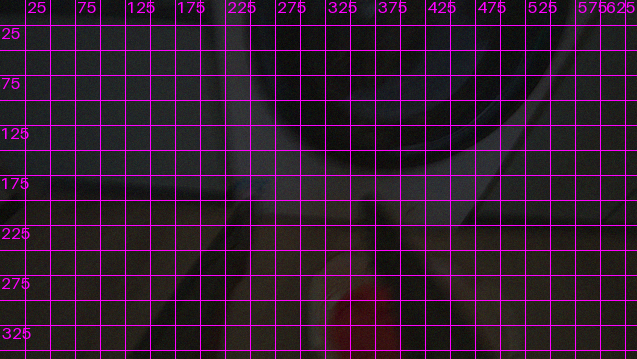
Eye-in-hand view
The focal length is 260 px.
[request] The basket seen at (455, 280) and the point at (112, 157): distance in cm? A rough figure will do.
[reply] 78
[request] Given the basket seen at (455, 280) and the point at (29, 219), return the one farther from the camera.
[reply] point at (29, 219)
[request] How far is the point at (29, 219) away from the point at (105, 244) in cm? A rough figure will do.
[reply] 26
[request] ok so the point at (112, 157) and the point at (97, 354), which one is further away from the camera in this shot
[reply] point at (112, 157)
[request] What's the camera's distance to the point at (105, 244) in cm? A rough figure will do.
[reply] 62
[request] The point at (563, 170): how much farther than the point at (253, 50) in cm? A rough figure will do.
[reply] 20
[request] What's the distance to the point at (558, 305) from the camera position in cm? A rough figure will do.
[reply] 61
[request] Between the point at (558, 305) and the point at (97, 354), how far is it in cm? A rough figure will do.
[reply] 98
